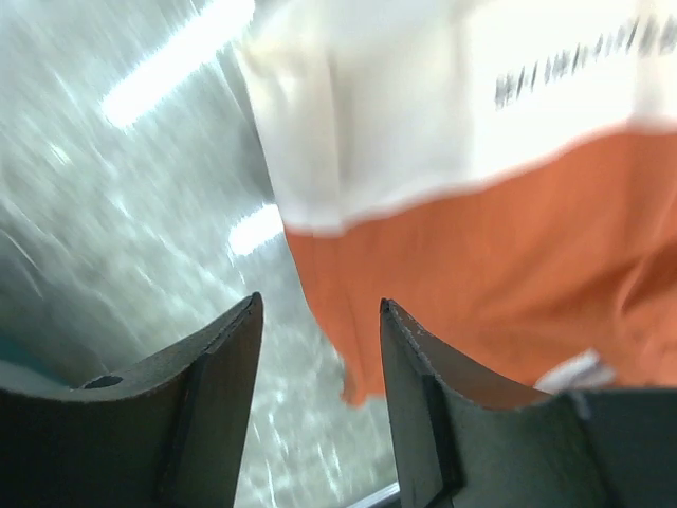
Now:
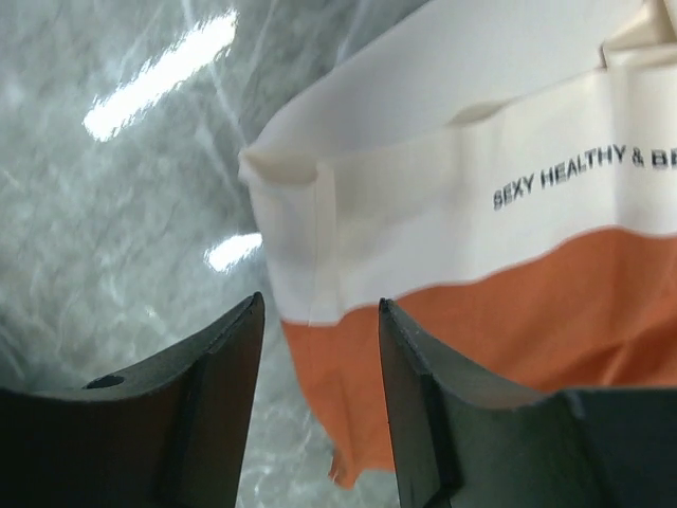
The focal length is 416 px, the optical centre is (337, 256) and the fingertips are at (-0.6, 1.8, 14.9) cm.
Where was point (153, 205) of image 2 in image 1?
[158, 114]
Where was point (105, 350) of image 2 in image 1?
[117, 268]
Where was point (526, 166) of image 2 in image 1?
[529, 52]
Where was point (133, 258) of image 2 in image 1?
[141, 171]
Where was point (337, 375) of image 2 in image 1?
[344, 291]
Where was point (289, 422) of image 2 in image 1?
[299, 345]
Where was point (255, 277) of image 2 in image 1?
[257, 186]
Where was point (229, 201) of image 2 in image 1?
[230, 108]
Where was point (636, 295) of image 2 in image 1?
[652, 204]
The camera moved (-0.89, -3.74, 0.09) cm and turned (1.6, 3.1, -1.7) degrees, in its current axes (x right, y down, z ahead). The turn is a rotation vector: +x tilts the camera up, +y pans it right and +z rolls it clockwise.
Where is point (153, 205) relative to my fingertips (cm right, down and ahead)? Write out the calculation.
Match in image 1: (158, 114)
Lens distortion: small
With the camera's turn undone = (158, 114) rotated by (-1.6, -3.1, 1.7) degrees = (137, 118)
Parallax in y = 118 - 205 = -87 px
Pixels from centre = 118 - 256 = -138 px
Depth = (focal length * move down - pixels from centre * move ahead) / parallax = (416 * (-3.74) - (-138) * 0.09) / (-87) = (-1555.84 - (-12.42)) / (-87) = -1543.42 / (-87) = 17.7 cm
Right of the camera = (x - centre x) * depth / focal length = (153 - 337) * 17.7 / 416 = -7.8 cm
Down from the camera = (y - centre y) * depth / focal length = (205 - 256) * 17.7 / 416 = -2.2 cm
Offset = (right, down, depth) - fingertips = (-7.8, -2.2, 17.7) - (-0.6, 1.8, 14.9) = (-7.2, -4.0, 2.8) cm
If I closed now, would that point be between the fingertips? no
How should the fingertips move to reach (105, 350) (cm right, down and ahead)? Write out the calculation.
Match in image 1: (117, 268)
Lens distortion: small
With the camera's turn undone = (117, 268) rotated by (-1.6, -3.1, 1.7) degrees = (87, 273)
Parallax in y = 273 - 350 = -77 px
Pixels from centre = 273 - 256 = 17 px
Depth = (focal length * move down - pixels from centre * move ahead) / parallax = (416 * (-3.74) - 17 * 0.09) / (-77) = (-1555.84 - 1.53) / (-77) = -1557.37 / (-77) = 20.2 cm
Right of the camera ~ -11.4 cm
Down from the camera ~ 4.7 cm
Offset = (right, down, depth) - fingertips = (-11.4, 4.7, 20.2) - (-0.6, 1.8, 14.9) = (-10.8, 2.9, 5.3) cm
If I closed now, would that point be between the fingertips? no
